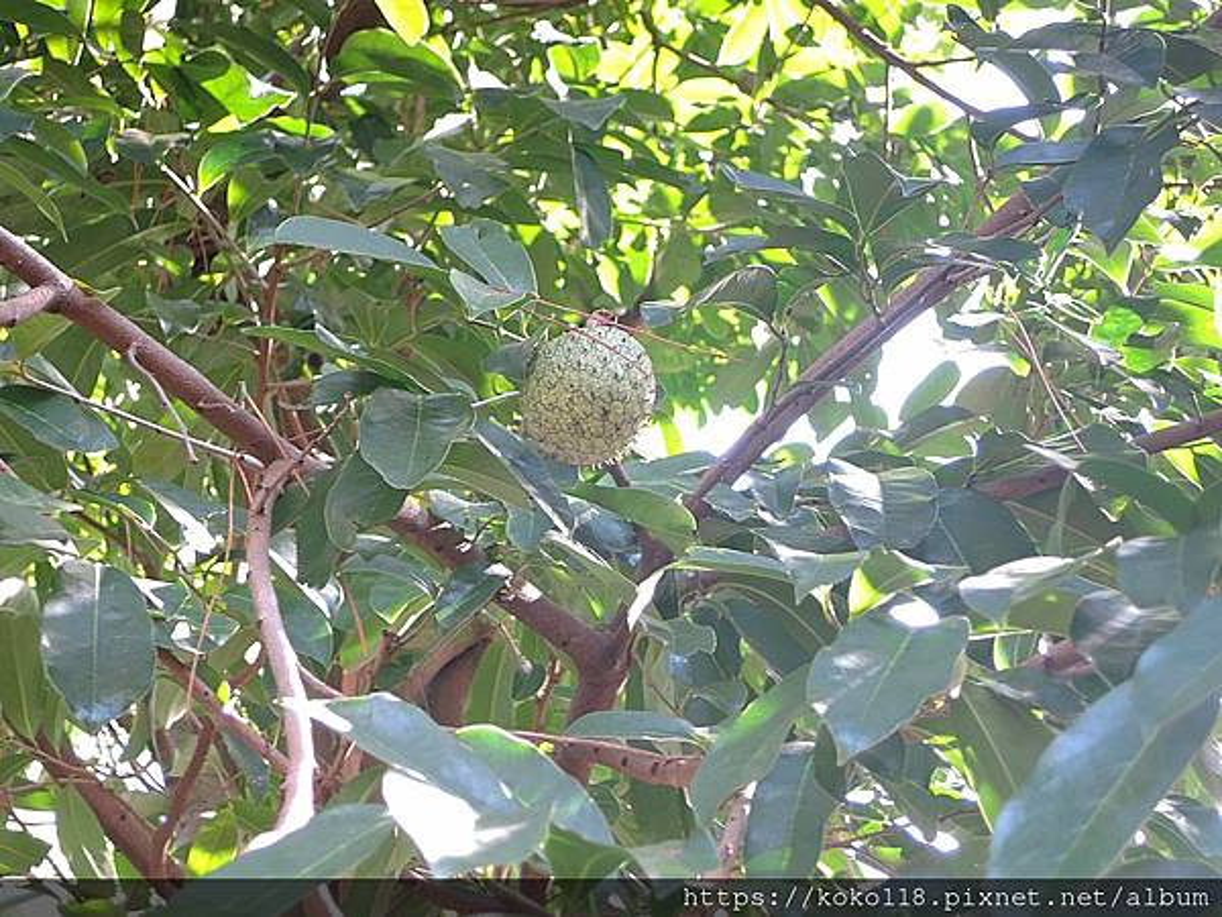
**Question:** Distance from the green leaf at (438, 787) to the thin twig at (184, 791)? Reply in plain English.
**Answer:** Best guess: 2.3 feet.

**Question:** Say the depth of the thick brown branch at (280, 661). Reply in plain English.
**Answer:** Looks like 4.3 feet.

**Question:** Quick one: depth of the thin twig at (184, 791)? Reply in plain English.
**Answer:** Its depth is about 6.0 feet.

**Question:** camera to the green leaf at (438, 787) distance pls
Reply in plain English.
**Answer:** It's 3.8 feet away.

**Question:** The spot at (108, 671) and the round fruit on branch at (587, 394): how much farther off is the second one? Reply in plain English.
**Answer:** That's about 0.9 feet.

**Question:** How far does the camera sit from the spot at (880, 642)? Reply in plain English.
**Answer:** The depth is 4.1 feet.

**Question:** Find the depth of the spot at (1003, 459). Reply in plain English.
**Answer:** It's 5.7 feet away.

